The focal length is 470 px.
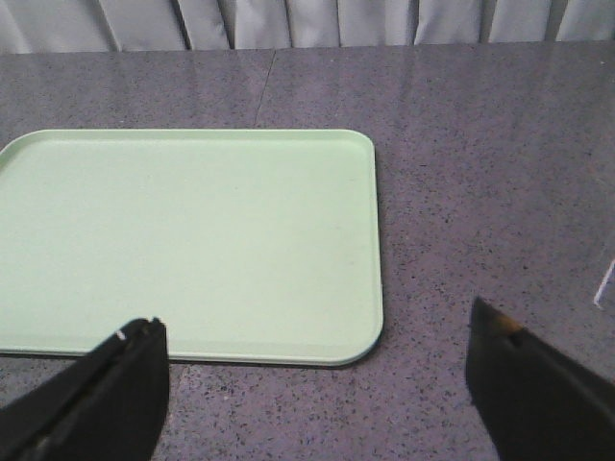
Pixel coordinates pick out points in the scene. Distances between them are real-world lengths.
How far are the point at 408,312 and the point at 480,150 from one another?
21.6cm

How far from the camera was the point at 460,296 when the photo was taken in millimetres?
337

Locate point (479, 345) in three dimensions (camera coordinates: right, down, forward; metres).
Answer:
(0.039, 0.028, 0.107)

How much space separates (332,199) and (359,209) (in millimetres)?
28

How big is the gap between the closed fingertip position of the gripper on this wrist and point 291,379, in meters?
0.193

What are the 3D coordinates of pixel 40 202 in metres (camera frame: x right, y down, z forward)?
(-0.241, -0.016, 0.437)

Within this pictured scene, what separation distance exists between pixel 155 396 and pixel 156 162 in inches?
15.38

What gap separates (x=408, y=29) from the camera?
2.178 ft

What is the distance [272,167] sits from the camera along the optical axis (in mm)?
457

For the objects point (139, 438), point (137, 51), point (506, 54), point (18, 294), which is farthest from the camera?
point (137, 51)

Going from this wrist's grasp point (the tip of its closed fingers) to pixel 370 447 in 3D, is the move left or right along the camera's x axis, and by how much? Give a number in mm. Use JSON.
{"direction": "right", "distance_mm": 34}

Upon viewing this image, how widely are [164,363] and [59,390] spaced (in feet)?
0.114

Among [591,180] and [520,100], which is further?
[520,100]

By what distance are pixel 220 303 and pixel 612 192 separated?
34.3 cm

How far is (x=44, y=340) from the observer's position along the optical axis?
1.066 ft

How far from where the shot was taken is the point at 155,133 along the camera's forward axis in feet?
1.642

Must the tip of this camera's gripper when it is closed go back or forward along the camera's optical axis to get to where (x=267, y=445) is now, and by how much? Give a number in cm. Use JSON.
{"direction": "forward", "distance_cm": 15.2}

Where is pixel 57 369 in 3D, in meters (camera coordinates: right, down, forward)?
(-0.161, 0.098, 0.312)

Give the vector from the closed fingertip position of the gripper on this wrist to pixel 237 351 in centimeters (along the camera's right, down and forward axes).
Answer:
(-4.6, 5.4, 19.2)

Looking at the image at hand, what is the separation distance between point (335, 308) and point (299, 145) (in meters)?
0.207

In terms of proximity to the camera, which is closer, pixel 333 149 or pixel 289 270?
pixel 289 270

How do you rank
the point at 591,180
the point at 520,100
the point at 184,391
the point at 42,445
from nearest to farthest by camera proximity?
the point at 42,445 < the point at 184,391 < the point at 591,180 < the point at 520,100

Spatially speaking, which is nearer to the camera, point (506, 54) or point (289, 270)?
point (289, 270)

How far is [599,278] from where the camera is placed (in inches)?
13.48

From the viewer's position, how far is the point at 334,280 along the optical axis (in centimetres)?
35.0

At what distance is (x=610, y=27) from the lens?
2.069 ft

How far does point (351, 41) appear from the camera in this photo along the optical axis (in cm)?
67.8
